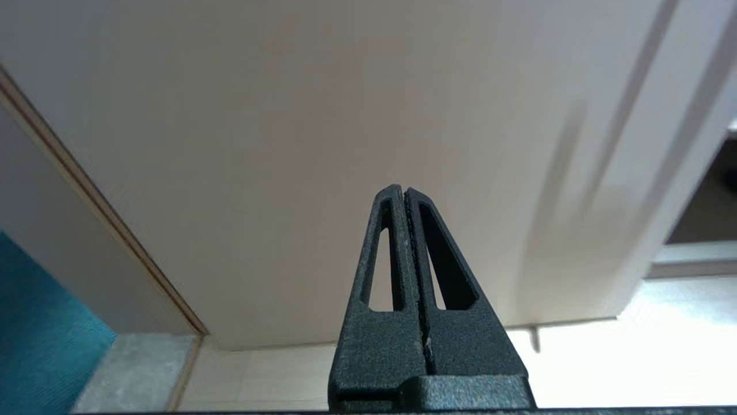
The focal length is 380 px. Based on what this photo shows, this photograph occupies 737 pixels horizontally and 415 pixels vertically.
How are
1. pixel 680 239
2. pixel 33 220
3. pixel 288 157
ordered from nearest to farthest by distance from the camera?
1. pixel 288 157
2. pixel 33 220
3. pixel 680 239

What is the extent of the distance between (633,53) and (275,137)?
47.0 centimetres

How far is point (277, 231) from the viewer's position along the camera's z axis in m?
0.64

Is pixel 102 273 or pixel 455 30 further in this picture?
pixel 102 273

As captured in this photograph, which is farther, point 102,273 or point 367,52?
point 102,273

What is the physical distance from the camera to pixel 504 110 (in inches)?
19.82

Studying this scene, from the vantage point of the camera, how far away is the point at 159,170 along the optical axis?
557 mm

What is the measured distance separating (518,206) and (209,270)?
571 millimetres

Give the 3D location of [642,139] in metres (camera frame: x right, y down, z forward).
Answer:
(0.394, -0.109, 0.539)

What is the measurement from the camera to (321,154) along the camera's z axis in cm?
54.2

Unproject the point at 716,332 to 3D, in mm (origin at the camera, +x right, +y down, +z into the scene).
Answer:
(749, 254, 807)

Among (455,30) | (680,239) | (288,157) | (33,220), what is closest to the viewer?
(455,30)

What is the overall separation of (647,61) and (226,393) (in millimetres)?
973

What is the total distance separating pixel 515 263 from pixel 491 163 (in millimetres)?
247

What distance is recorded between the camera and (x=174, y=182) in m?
0.57

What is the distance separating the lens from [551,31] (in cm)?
43.7

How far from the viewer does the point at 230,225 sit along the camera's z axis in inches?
24.88

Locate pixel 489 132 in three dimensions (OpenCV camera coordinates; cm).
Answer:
(16.8, -11.5, 52.6)

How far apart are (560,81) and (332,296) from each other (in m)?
0.55

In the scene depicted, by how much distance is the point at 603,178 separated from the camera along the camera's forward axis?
58.7cm

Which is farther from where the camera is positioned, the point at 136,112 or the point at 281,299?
the point at 281,299

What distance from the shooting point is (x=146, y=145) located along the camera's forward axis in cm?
52.9

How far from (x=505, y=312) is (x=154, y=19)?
0.81 m
